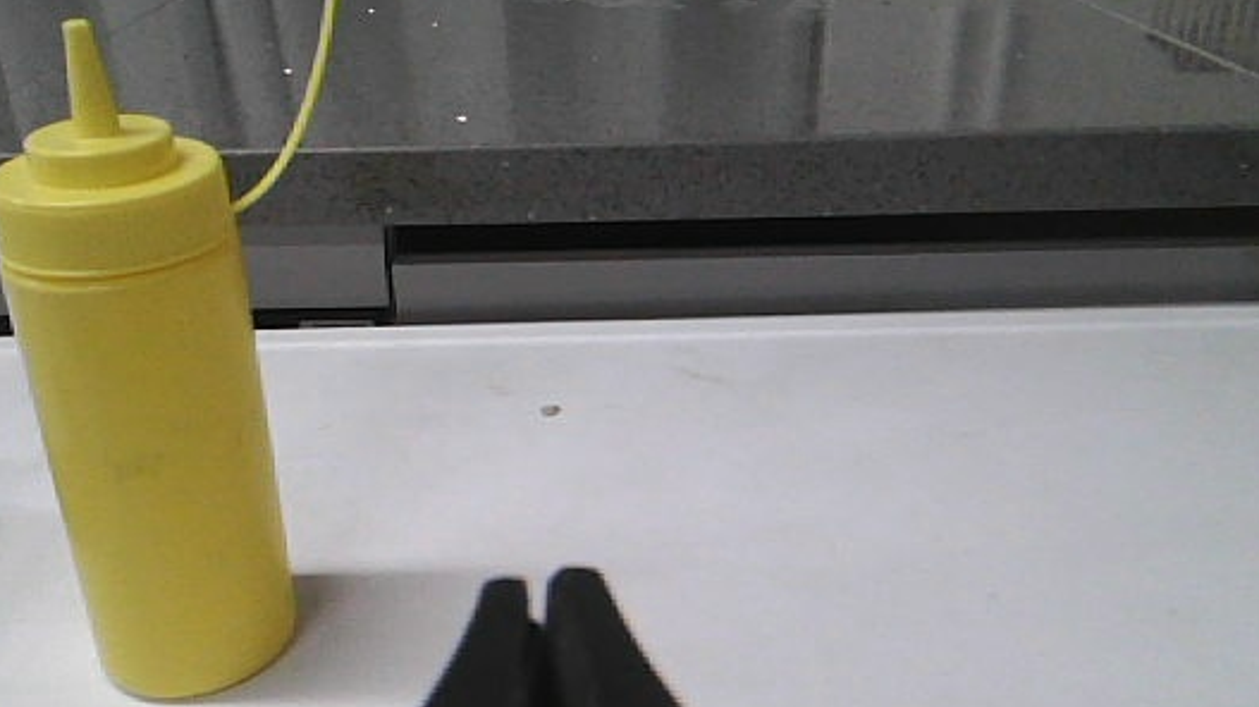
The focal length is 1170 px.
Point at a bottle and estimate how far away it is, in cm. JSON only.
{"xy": [120, 251], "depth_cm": 30.1}
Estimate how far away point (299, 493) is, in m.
0.47
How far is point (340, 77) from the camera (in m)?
0.69
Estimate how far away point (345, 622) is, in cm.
40.0
